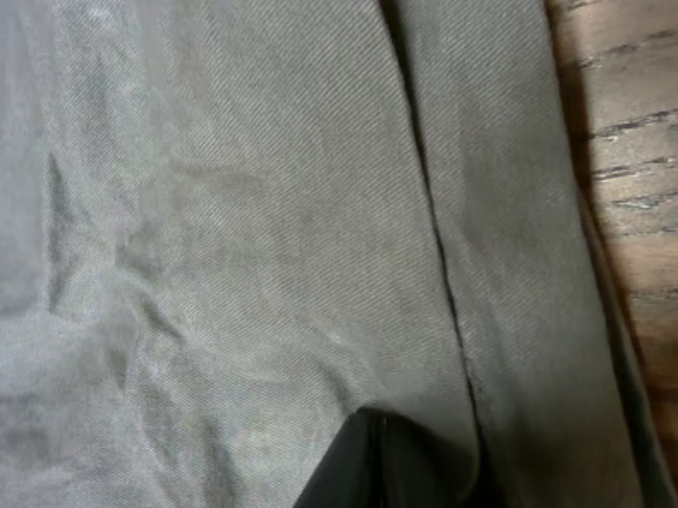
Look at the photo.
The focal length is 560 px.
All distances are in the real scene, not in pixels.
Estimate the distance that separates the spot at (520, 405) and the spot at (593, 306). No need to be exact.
2 centimetres
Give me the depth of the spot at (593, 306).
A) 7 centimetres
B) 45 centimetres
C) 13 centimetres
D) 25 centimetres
A)
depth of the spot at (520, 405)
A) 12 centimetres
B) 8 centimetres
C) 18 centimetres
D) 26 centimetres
B)
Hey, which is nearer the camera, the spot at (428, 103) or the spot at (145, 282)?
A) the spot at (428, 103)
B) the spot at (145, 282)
A)
